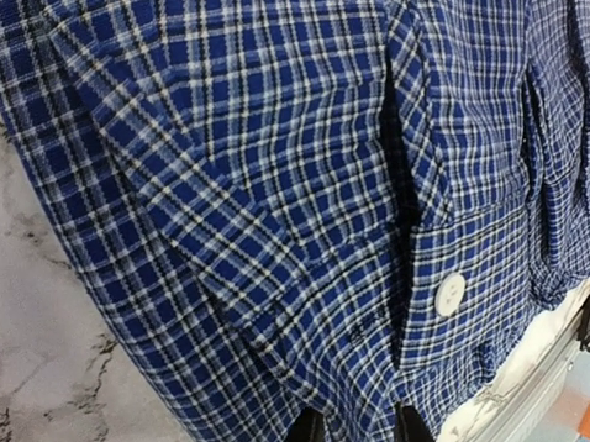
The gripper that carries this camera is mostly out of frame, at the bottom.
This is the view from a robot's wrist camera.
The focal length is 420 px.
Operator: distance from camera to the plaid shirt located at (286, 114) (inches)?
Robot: About 3.3 inches
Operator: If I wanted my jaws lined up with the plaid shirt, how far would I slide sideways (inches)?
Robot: 0.6 inches to the left
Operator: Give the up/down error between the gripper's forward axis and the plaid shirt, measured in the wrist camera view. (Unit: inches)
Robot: 2.7 inches up
